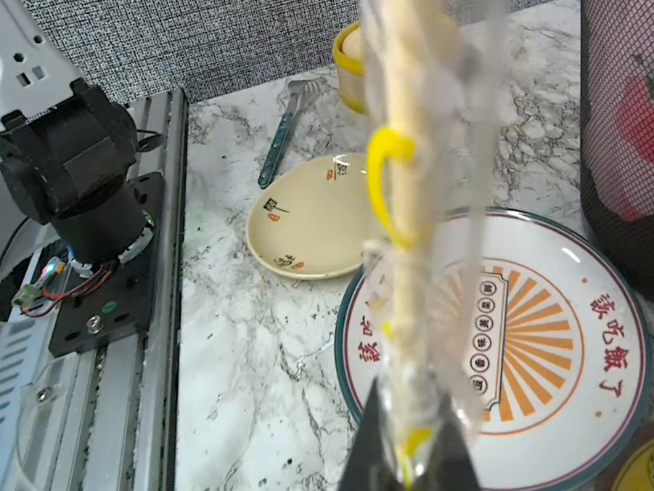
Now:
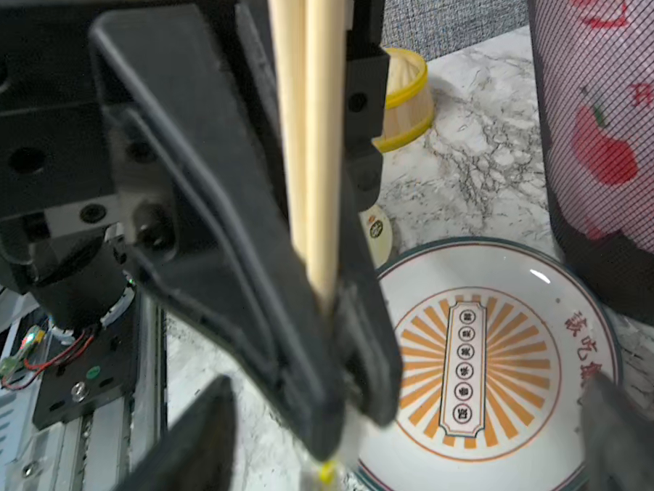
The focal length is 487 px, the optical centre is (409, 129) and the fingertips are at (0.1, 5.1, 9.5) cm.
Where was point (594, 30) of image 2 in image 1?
out of view
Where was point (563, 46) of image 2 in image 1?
[620, 8]
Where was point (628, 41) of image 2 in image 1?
out of view
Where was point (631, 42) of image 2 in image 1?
out of view
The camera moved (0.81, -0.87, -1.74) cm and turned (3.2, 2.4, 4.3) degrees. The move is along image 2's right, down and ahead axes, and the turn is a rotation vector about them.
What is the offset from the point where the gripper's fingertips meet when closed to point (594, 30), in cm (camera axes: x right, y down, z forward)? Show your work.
In image 1: out of view, so can't triangulate
Depth by eye: about 27.3 cm
Right of the camera: about 10.4 cm
Down from the camera: about -5.2 cm
Offset = (right, down, depth) - fingertips = (10.4, -5.2, 27.3) - (0.1, 5.1, 9.5) = (10.3, -10.3, 17.8) cm
Would the fingertips close on that exact spot? no
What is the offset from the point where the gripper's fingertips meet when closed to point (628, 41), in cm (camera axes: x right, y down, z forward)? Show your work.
In image 1: out of view, so can't triangulate
Depth by eye: about 25.9 cm
Right of the camera: about 11.7 cm
Down from the camera: about -4.4 cm
Offset = (right, down, depth) - fingertips = (11.7, -4.4, 25.9) - (0.1, 5.1, 9.5) = (11.6, -9.5, 16.4) cm
Would the fingertips close on that exact spot? no
